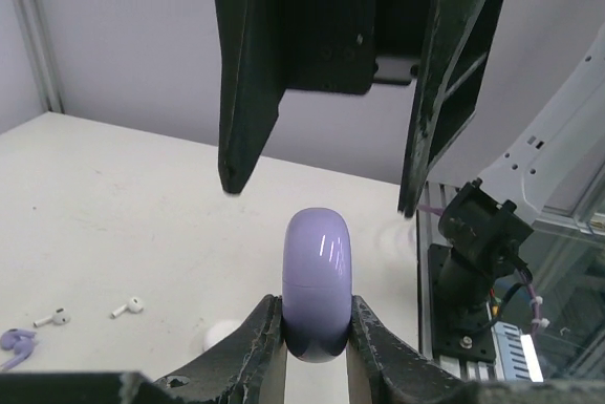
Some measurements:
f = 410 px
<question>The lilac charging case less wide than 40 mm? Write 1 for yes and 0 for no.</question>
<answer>1</answer>
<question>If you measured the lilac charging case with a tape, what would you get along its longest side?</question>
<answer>45 mm</answer>
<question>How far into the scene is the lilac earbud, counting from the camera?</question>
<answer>376 mm</answer>
